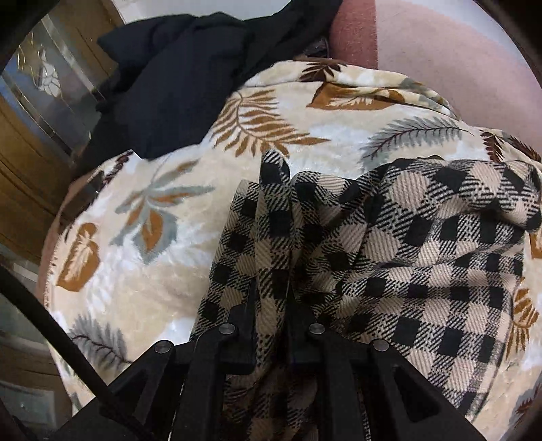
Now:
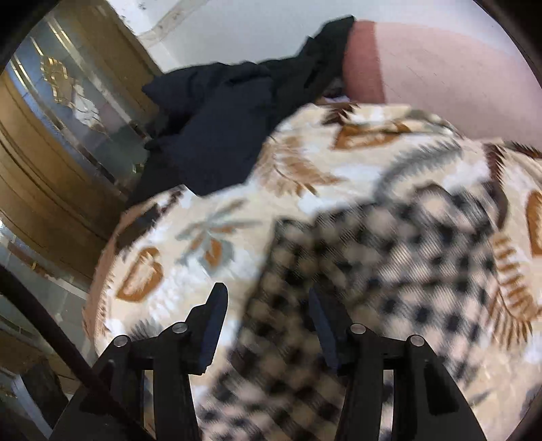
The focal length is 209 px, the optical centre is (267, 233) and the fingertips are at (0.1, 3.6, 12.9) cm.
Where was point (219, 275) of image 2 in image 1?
[155, 258]
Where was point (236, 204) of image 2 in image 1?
[185, 166]
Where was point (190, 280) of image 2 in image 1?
[123, 264]
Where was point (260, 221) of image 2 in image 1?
[212, 186]
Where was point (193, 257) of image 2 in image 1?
[129, 234]
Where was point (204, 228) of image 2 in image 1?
[144, 197]
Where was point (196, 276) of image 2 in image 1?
[129, 259]
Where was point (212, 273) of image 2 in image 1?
[147, 255]
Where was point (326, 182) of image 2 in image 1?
[299, 140]
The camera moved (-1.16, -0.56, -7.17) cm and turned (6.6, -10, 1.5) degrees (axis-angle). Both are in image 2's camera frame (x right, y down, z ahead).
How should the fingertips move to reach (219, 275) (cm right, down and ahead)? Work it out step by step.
Same point in image 1: (155, 258)
Lens distortion: too large to triangulate
Depth by eye ≈ 26.6 cm
Right of the camera ≈ -6.4 cm
Down from the camera ≈ 5.4 cm
From the fingertips = (right, down, depth) - fingertips = (-6.4, 5.4, 26.6) - (0.1, 3.6, 12.9) = (-6.5, 1.8, 13.7) cm
Between the fingers? no
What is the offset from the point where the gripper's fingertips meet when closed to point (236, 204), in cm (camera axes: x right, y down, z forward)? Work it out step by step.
Same point in image 1: (185, 166)
Lens distortion: too large to triangulate
Depth by eye ≈ 33.1 cm
Right of the camera = (x - centre x) * depth / focal length = (236 - 267) * 33.1 / 209 = -4.9 cm
Down from the camera = (y - centre y) * depth / focal length = (204 - 233) * 33.1 / 209 = -4.6 cm
From the fingertips = (right, down, depth) - fingertips = (-4.9, -4.6, 33.1) - (0.1, 3.6, 12.9) = (-5.0, -8.2, 20.2) cm
Between the fingers? no
